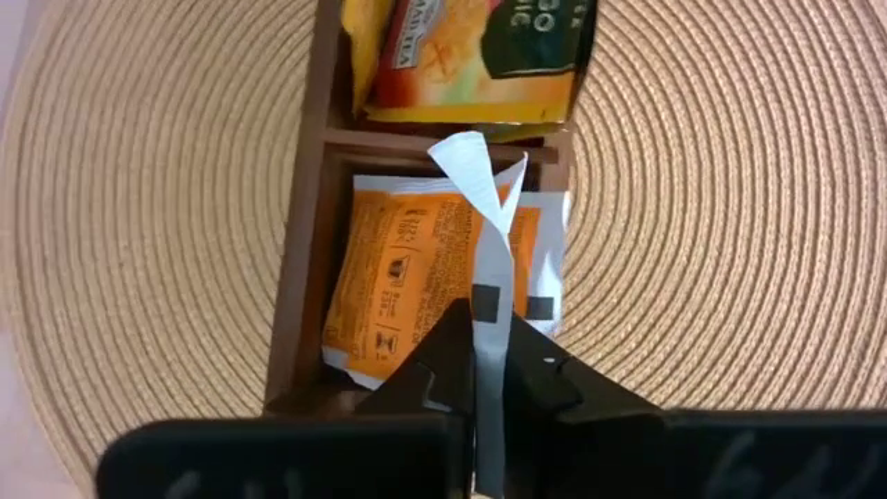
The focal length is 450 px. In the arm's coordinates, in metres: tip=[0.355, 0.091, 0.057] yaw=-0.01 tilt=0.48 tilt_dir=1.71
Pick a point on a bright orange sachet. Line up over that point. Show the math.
Bright orange sachet: pixel (415, 277)
Going straight down, the gripper lands at: (482, 318)
Error right in the picture ~ -0.019 m
Error up in the picture ~ 0.013 m
Picture right, in the arm's axes = (cos(yaw), sin(yaw)) = (cos(-0.01), sin(-0.01)) = (1.000, -0.010)
Picture up, in the arm's axes = (-sin(yaw), cos(yaw)) = (0.010, 1.000)
Move = error right * picture right + error up * picture up = -0.019 * (1.000, -0.010) + 0.013 * (0.010, 1.000) = (-0.019, 0.013) m
Goal = tip + move = (0.355, 0.091) + (-0.019, 0.013) = (0.336, 0.104) m
Length of the move = sqrt((-0.019)**2 + 0.013**2) = 0.023 m
Lined up before the move (within 0.02 m)? 0.023 >= 0.02, so no
